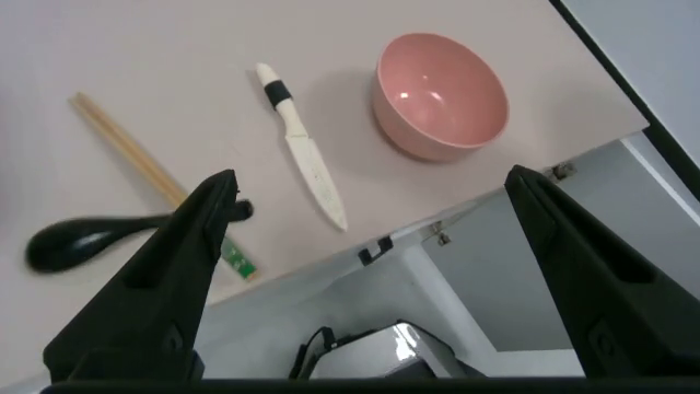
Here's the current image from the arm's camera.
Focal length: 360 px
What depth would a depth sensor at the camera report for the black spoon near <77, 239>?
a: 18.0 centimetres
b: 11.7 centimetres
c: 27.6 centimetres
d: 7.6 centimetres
c
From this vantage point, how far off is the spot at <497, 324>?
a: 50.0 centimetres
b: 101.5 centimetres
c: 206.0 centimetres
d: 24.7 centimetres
b
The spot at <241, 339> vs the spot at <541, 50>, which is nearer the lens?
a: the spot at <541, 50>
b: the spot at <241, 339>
a
